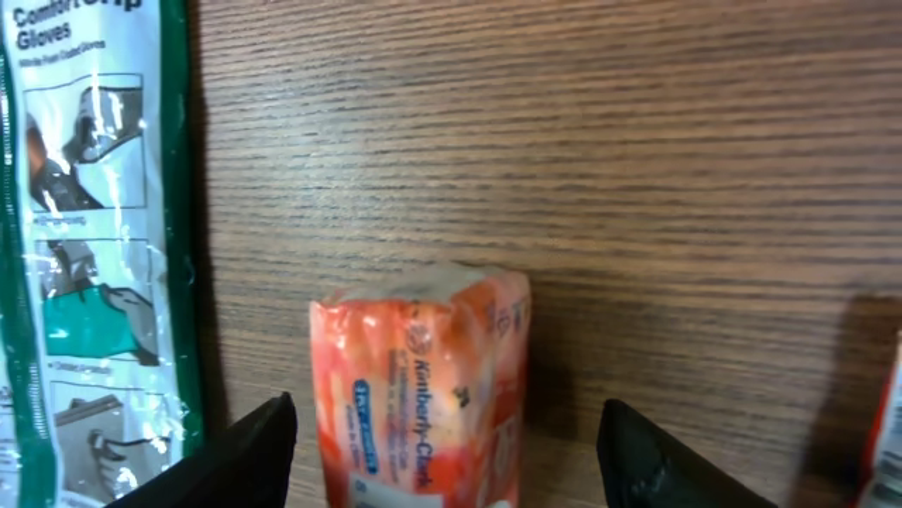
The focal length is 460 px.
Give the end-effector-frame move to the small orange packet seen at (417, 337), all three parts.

About 0.004 m to the left, 0.031 m up and 0.014 m back.

